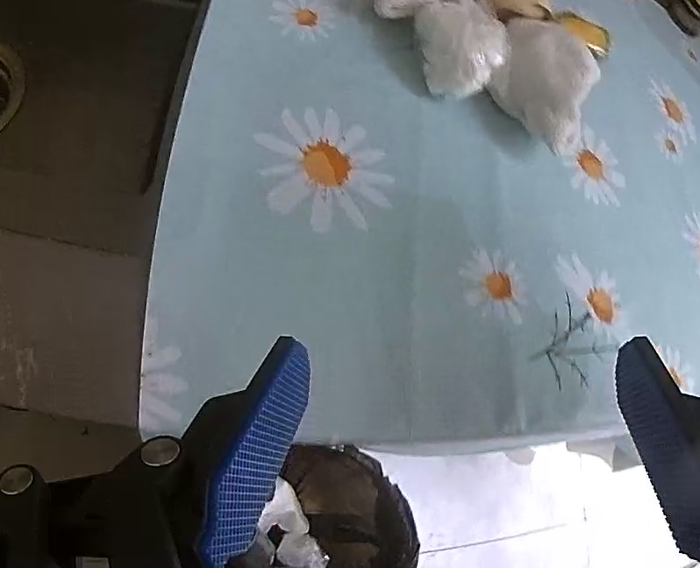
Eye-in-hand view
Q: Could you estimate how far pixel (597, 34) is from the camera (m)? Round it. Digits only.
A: 0.34
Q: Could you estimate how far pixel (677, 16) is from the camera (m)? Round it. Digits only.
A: 0.46
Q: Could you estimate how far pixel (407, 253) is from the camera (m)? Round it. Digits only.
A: 0.25
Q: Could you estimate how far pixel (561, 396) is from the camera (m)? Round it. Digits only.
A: 0.26
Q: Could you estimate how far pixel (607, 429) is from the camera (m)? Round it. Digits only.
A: 0.27
